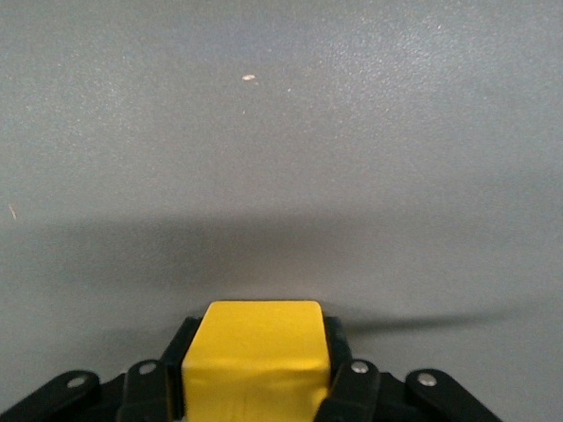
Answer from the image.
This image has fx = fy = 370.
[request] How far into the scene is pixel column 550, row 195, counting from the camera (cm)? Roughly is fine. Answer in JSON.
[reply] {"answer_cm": 15}
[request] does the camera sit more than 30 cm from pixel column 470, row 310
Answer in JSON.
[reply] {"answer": false}
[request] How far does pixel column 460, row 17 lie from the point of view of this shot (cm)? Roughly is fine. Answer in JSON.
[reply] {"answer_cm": 14}
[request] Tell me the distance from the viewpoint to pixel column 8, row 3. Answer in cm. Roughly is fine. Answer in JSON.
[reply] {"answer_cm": 15}
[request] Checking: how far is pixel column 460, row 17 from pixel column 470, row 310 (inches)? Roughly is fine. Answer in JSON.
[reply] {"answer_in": 5}
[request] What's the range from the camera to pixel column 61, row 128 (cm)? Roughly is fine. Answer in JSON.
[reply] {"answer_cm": 16}
